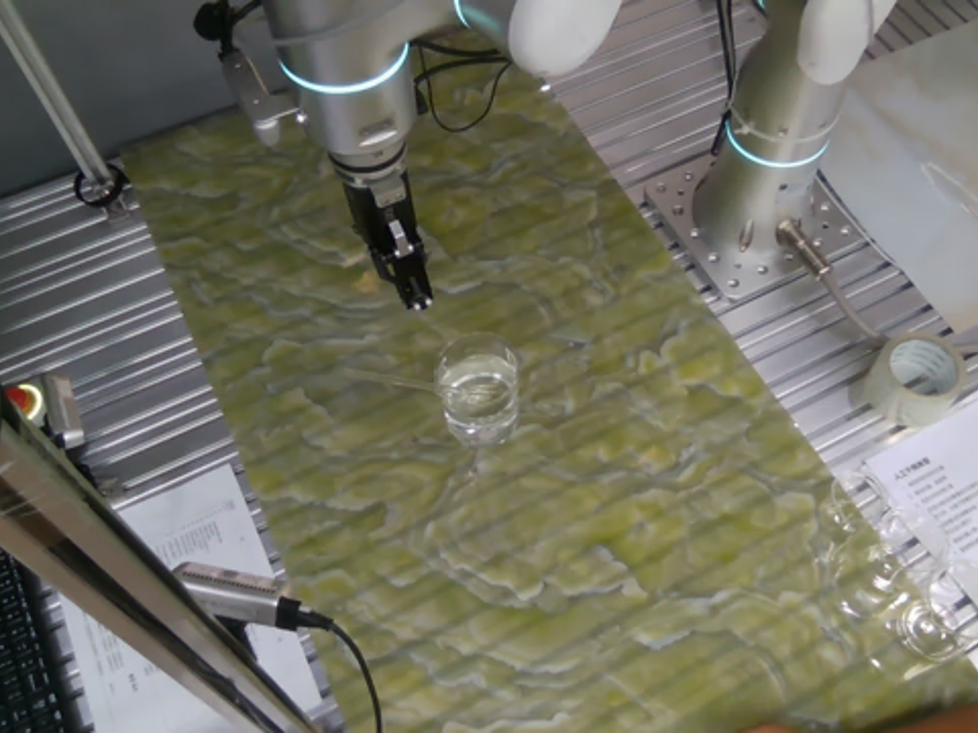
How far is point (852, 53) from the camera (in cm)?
98.7
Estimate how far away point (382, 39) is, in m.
0.694
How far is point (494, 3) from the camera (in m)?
0.658
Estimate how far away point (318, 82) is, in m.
0.709
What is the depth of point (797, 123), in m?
1.054
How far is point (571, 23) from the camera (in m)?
0.659
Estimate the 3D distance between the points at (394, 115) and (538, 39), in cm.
16.0
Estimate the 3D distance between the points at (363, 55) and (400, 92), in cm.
6.1
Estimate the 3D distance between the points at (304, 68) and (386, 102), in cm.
7.0
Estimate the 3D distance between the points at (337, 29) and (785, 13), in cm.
48.8
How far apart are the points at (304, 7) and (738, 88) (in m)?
0.581
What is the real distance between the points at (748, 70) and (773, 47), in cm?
5.5
